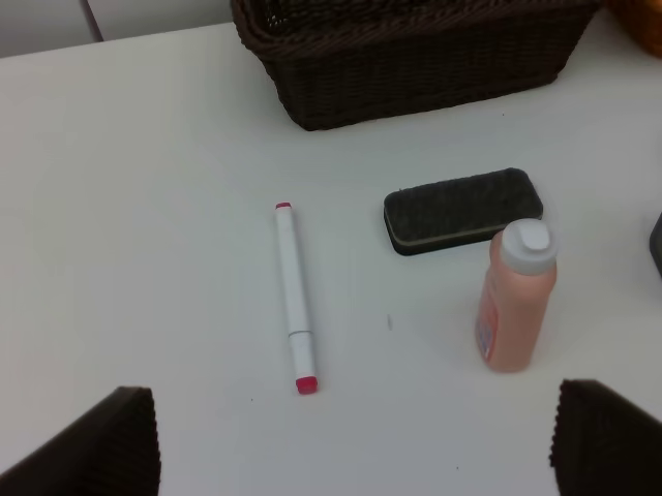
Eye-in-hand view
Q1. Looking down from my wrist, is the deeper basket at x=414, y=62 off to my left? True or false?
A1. False.

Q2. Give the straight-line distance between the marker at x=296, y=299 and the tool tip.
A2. 29.4 cm.

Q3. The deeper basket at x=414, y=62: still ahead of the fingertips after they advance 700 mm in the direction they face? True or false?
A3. False.

